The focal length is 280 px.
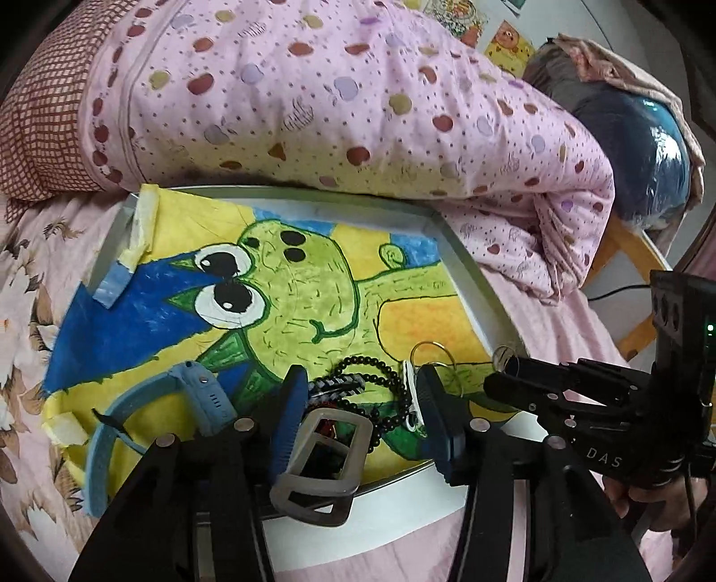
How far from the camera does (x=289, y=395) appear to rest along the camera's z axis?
93 mm

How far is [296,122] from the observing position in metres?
0.17

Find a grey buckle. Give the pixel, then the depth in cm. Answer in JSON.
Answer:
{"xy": [322, 457], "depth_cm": 14.0}

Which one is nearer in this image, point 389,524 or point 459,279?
point 389,524

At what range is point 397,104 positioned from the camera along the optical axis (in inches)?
6.70

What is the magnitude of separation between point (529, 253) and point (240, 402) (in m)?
0.41

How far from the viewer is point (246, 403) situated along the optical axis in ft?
0.50

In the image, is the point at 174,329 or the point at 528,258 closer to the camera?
the point at 174,329

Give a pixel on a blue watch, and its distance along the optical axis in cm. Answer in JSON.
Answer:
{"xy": [205, 400], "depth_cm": 10.9}

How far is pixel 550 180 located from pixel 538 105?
3.46 inches

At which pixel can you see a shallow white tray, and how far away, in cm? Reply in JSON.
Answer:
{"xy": [475, 287], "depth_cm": 28.6}

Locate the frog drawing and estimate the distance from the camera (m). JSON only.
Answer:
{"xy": [287, 296], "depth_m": 0.214}

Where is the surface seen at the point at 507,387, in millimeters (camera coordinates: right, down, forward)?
(94, 54, 150)

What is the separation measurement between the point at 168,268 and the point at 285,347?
0.12m

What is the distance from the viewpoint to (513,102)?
0.18 metres

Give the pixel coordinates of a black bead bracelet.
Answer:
(394,380)

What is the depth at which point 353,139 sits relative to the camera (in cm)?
18.3

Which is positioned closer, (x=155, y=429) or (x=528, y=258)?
(x=155, y=429)

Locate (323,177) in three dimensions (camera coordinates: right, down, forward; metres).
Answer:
(-0.032, -0.111, 0.227)

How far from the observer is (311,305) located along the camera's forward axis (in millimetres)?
217

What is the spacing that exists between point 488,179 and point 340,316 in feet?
0.63

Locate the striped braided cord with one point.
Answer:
[337,386]

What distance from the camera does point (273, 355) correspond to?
18.0 cm
